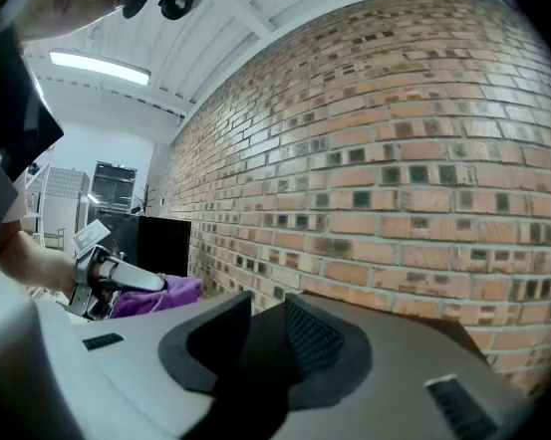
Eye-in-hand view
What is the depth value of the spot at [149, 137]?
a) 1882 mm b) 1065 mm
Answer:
a
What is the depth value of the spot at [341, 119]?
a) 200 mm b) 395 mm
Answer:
b
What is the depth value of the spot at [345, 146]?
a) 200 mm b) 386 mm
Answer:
b
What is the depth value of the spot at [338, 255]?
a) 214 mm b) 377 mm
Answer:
b
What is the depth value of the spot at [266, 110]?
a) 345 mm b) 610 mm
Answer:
b
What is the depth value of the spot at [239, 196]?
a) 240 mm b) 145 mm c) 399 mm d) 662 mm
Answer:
d
